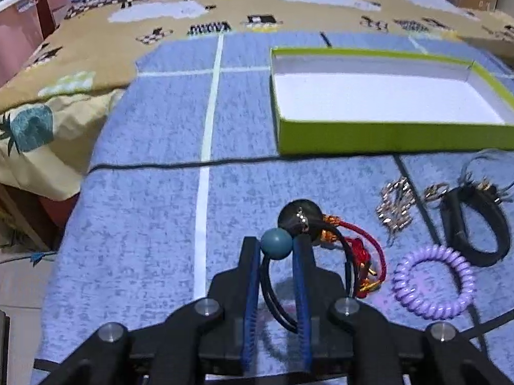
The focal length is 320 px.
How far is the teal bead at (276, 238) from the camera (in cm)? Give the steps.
Actual size ≈ 1.3 cm
Edge pixels: (276, 227), (276, 259)
Apparent size = 259 - 227 = 32 px
Depth = focal length · actual size / apparent size = 320 · 1.3 / 32 = 13.0 cm
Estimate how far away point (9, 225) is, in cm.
65.3
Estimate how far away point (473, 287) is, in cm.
15.2
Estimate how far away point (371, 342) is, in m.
0.06
